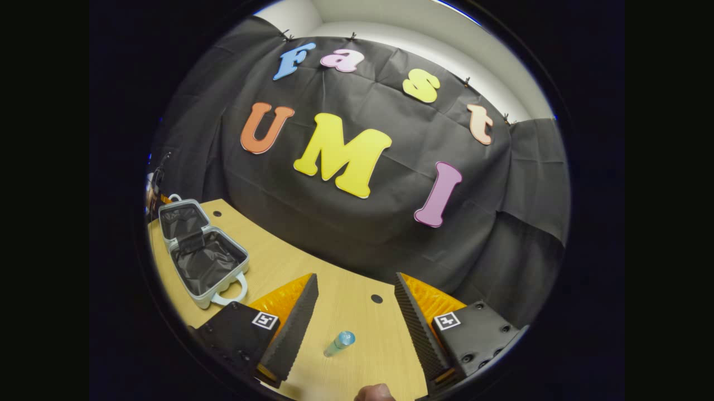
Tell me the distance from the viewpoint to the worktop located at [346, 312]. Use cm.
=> 46.7cm.
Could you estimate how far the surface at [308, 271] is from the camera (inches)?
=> Depth: 24.3in.
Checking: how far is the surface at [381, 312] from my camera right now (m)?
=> 0.513m or so.
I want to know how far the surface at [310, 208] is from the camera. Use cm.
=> About 72.6cm from the camera.
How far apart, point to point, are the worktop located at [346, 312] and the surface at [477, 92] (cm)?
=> approx 131.2cm
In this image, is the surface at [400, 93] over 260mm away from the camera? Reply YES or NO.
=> YES.
